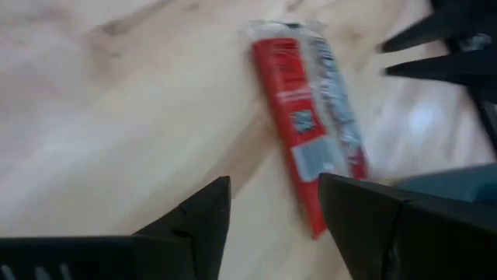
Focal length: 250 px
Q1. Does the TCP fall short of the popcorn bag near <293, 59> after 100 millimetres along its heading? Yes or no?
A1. Yes

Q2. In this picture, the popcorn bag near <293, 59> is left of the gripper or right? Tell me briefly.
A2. Going by the photo, right.

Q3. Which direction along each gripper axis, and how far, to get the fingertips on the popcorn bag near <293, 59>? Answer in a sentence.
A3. It's 27 millimetres to the right, 49 millimetres up and 135 millimetres forward in the gripper's frame.

